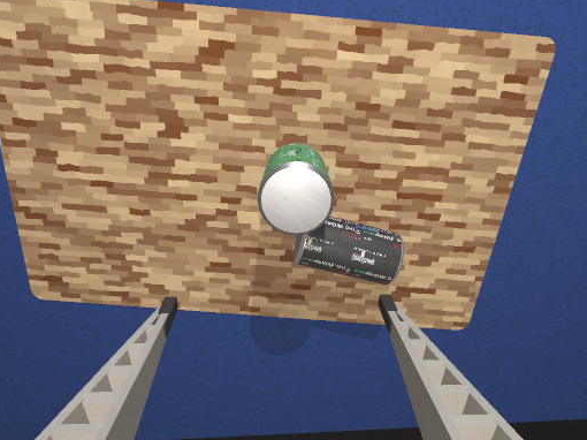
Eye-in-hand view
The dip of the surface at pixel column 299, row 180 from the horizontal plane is 0 degrees.
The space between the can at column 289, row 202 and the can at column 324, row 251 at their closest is 6 mm.
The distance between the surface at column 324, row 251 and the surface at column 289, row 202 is 94 mm.
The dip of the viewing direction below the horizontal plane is 69 degrees.
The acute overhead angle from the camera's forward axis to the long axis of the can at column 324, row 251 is 76 degrees.
